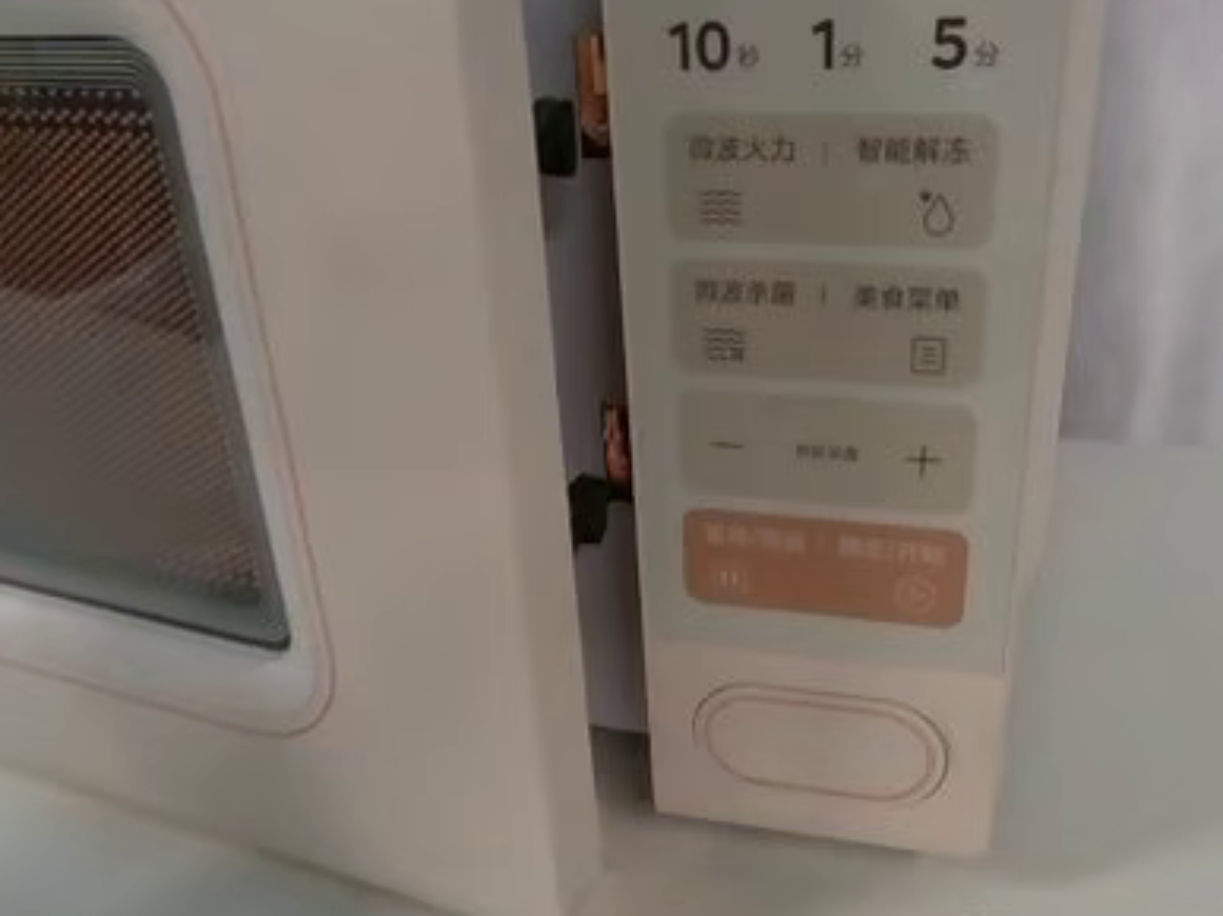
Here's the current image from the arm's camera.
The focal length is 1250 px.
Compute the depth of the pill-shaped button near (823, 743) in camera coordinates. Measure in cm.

It's about 27.8cm away.

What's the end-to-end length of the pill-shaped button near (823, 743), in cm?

My estimate is 5.6cm.

